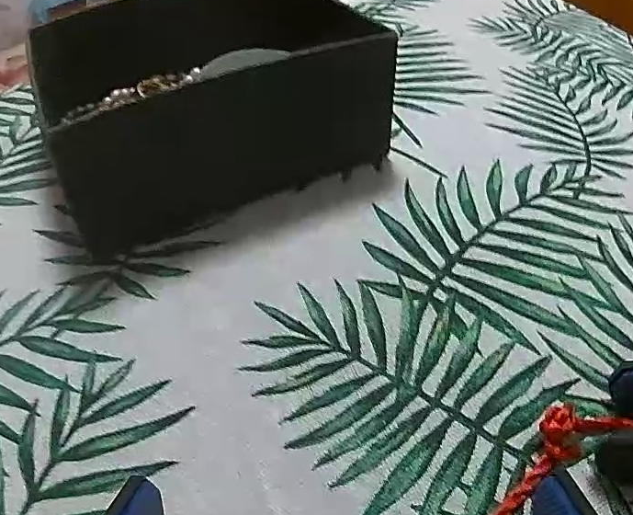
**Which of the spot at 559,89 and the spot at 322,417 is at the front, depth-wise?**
I'd say the spot at 322,417.

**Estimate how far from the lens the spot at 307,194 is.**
Roughly 0.219 m.

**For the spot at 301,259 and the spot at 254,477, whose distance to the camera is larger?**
The spot at 301,259 is further.

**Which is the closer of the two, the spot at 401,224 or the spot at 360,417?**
The nearer one is the spot at 360,417.

